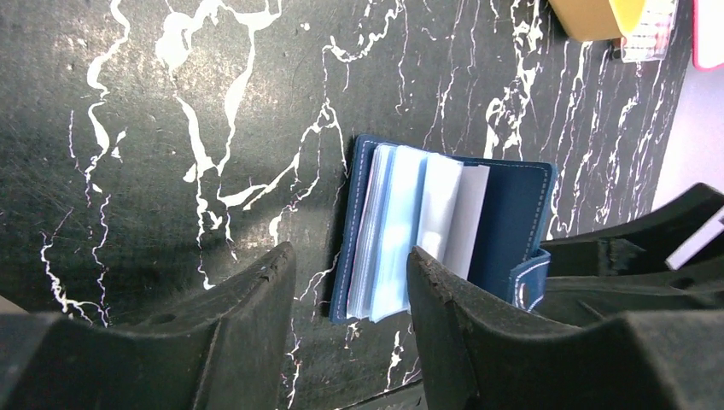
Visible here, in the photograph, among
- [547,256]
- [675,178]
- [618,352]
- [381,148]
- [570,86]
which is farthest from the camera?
[675,178]

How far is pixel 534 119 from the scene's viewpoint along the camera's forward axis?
0.31m

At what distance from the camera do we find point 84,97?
0.12 m

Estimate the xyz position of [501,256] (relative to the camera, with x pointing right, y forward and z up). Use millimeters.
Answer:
(74, 187, -24)

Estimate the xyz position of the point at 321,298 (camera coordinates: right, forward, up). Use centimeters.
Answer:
(-1.8, 20.1, -4.9)

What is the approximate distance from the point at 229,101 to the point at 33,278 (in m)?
0.09

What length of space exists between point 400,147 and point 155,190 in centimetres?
11.5

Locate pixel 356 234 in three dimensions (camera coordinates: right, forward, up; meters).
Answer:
(0.001, 0.198, -0.014)

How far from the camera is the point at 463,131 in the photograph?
9.95 inches

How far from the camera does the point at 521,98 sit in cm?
29.2

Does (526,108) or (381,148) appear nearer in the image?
(381,148)

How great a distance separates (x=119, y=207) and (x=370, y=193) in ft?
0.37

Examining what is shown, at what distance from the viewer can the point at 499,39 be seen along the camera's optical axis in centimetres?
25.8

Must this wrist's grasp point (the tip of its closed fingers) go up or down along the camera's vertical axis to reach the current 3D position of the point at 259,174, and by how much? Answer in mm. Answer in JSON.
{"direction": "up", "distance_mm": 33}

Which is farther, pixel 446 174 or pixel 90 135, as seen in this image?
pixel 446 174

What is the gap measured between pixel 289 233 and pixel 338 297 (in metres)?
0.05

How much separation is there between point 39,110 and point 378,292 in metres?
0.16

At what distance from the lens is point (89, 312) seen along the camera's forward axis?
133 millimetres

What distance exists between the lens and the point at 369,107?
0.20 metres

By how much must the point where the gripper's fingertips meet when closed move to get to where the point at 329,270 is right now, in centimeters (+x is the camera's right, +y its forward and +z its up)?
(-1.1, 5.2, -1.6)

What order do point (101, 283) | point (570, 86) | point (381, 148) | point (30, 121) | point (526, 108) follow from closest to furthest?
point (30, 121), point (101, 283), point (381, 148), point (526, 108), point (570, 86)

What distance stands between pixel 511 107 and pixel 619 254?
0.13 m

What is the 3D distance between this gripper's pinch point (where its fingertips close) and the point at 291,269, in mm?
24

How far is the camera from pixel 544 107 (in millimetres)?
317

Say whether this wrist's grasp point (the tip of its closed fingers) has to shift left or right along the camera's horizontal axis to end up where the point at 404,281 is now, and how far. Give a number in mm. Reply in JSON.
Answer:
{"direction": "right", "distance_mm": 30}

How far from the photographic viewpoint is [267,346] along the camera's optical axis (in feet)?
0.34
